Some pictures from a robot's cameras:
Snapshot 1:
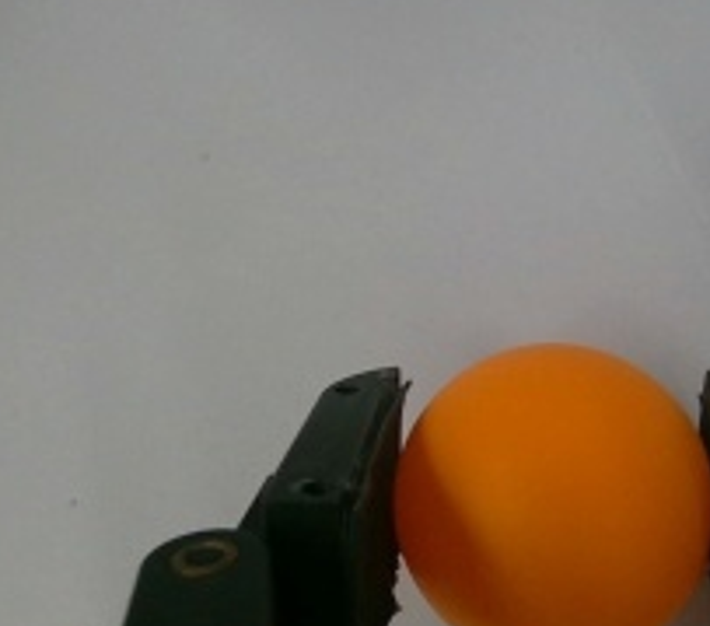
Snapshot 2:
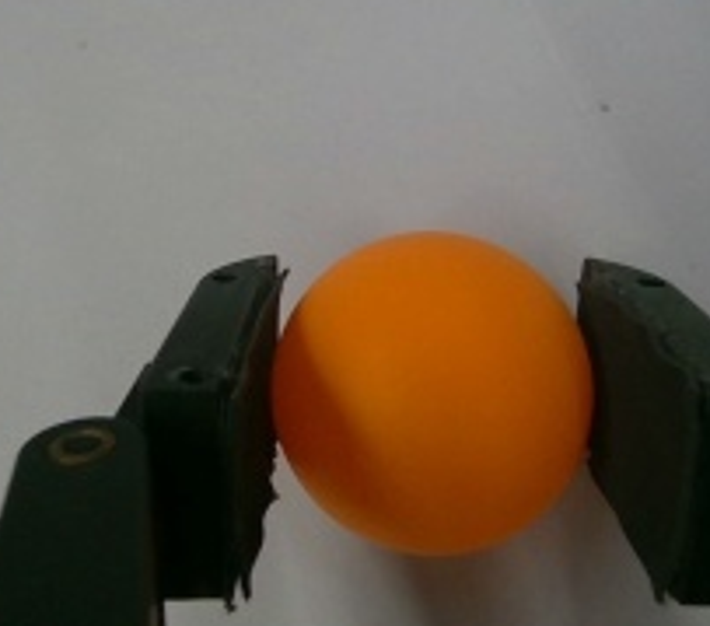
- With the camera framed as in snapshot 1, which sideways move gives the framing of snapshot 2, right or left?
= right
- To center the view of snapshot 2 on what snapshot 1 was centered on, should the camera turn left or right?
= left
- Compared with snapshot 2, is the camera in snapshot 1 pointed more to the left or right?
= left
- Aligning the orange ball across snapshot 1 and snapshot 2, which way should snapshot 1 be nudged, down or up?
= up
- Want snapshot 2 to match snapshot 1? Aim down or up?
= up
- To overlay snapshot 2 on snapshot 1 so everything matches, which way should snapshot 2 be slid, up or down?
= down
